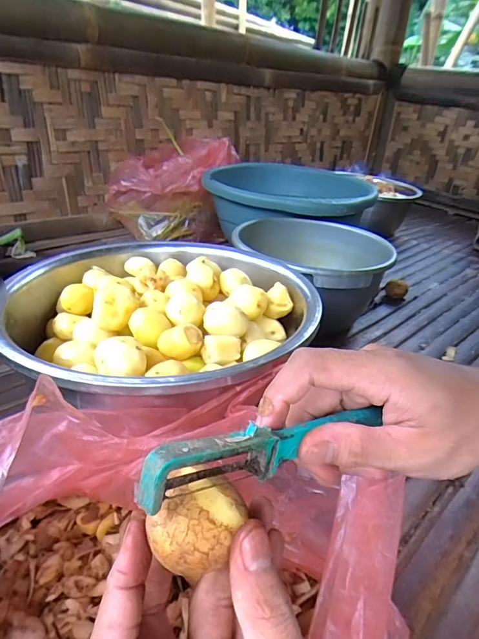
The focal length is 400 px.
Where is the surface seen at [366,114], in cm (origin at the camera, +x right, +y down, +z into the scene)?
(44.8, -72.0, 141.9)

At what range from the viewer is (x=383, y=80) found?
141.7cm

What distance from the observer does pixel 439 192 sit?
55.74 inches

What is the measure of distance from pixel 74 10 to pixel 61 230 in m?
0.383

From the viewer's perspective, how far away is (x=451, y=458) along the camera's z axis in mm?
192

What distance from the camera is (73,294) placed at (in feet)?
1.401

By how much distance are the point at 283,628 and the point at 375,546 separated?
4.29 inches

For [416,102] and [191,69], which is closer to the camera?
[191,69]

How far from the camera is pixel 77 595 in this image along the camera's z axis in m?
0.241

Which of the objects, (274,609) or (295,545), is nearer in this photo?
(274,609)

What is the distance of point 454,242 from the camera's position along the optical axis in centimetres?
108.4

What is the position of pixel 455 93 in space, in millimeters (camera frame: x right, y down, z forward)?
(743, -779, 1390)

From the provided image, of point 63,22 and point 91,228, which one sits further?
point 91,228

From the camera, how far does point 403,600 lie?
288 mm

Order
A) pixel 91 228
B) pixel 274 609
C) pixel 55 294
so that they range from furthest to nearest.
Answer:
pixel 91 228, pixel 55 294, pixel 274 609

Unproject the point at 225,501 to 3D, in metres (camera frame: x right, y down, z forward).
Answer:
(-0.006, 0.073, 0.162)

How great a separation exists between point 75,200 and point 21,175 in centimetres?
10.8

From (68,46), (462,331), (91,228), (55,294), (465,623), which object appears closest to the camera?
(465,623)

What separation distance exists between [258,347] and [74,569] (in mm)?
205

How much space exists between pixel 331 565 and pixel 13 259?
2.484 ft

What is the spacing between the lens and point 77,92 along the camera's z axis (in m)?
0.777

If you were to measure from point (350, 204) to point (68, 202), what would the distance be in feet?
1.835

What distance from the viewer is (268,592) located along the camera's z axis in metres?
0.143
